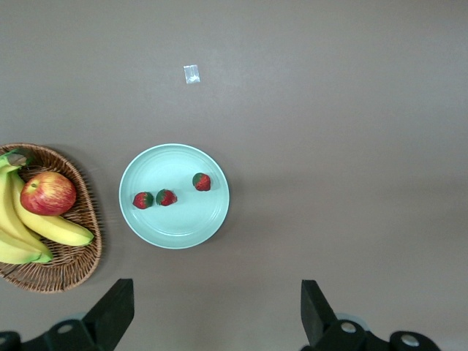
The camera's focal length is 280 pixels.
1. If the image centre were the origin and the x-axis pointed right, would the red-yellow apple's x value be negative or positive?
negative
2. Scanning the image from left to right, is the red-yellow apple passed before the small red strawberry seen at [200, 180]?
yes
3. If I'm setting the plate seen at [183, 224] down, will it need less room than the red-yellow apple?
no
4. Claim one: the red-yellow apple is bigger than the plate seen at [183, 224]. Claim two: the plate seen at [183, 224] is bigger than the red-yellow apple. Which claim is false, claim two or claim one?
claim one
